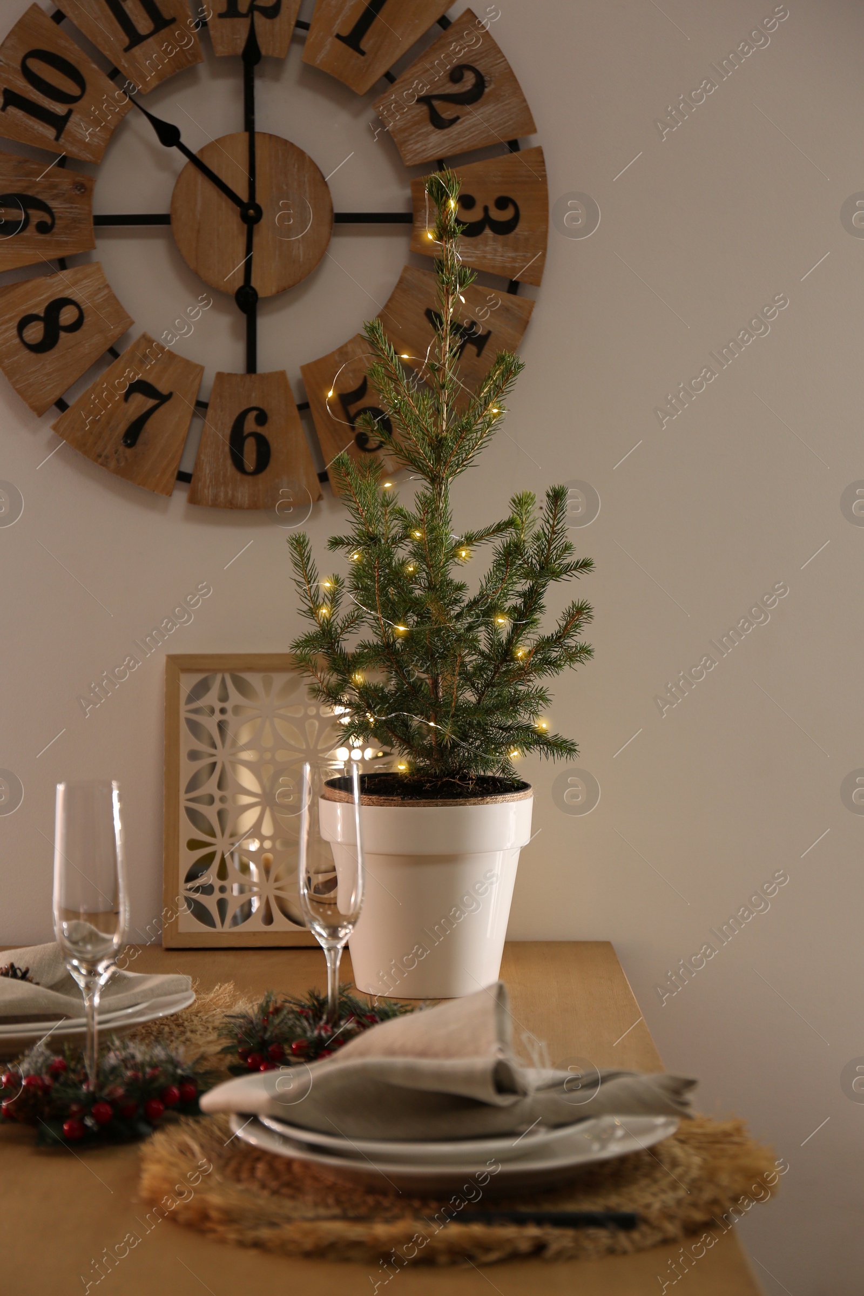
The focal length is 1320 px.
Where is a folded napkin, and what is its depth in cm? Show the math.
Pixel: (442, 1082)
Edges: (205, 1094), (694, 1082)
Size in the image = sqrt((694 - 205)**2 + (1094 - 1082)**2) = 489 px
Actual size ~ 30.5 cm
Distance from the camera = focal length * actual size / size in the image = 1320 * 30.5 / 489 = 82.3 cm
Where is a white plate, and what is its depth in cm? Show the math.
Pixel: (459, 1176)
Edges: (245, 1141), (673, 1133)
Size in the image = sqrt((673 - 245)**2 + (1141 - 1133)**2) = 428 px
Actual size ~ 25.7 cm
Distance from the camera = focal length * actual size / size in the image = 1320 * 25.7 / 428 = 79.3 cm
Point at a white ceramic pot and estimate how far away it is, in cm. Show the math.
Pixel: (432, 889)
Edges: (411, 998), (450, 801)
Size in the image = sqrt((450 - 411)**2 + (998 - 801)**2) = 201 px
Actual size ~ 18.0 cm
Distance from the camera = focal length * actual size / size in the image = 1320 * 18.0 / 201 = 118.2 cm
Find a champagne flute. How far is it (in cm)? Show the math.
Pixel: (88, 892)
Edges: (88, 783), (91, 1086)
Size in the image = sqrt((91 - 88)**2 + (1086 - 783)**2) = 303 px
Actual size ~ 21.3 cm
Distance from the camera = focal length * actual size / size in the image = 1320 * 21.3 / 303 = 92.8 cm
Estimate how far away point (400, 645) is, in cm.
125.4
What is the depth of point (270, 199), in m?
1.43
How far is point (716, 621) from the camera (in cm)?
143.8
